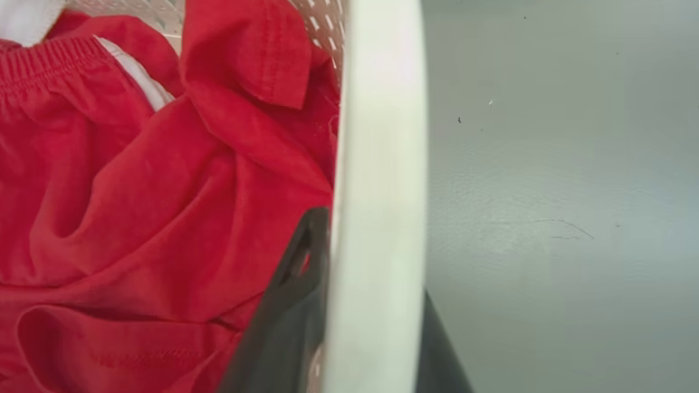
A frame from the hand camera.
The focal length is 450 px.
<question>How far away from the viewer does point x=220, y=6 sit, in metres?</question>
<answer>0.140 m.</answer>
<question>Point x=292, y=100 from point x=271, y=118, distance, in metres?</question>
<answer>0.011 m.</answer>
<question>Need the farther of point x=512, y=171 and point x=292, y=100 from the camera.</question>
<answer>Point x=512, y=171.</answer>
<question>How far back from the lens is point x=0, y=282, in metres?</question>
<answer>0.156 m.</answer>
<question>How far is point x=271, y=118 from where the picture was taken, in metres?</question>
<answer>0.163 m.</answer>
